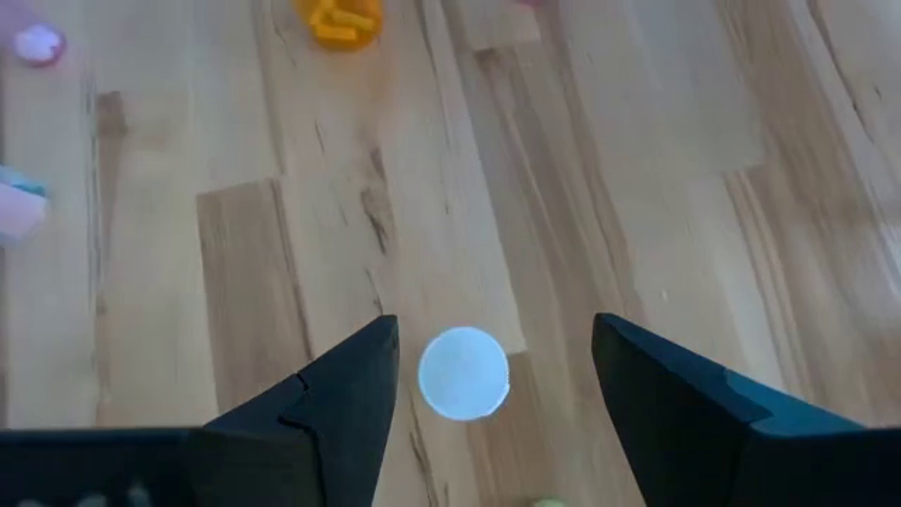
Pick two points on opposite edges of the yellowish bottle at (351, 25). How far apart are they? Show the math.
Physical span ≈ 3.4 cm
Opposite edges: (309, 25), (380, 25)
Span in the image = 380 − 309 = 71 px
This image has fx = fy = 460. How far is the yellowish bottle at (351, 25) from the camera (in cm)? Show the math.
Distance = focal length × physical span / span in the image = 460 × 3.4 / 71 = 22.0 cm
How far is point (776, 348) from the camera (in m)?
0.19
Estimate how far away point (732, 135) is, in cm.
21.0
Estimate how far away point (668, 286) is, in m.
0.20
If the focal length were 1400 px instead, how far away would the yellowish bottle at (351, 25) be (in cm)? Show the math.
Distance = focal length × physical span / span in the image = 1400 × 3.4 / 71 = 67.0 cm
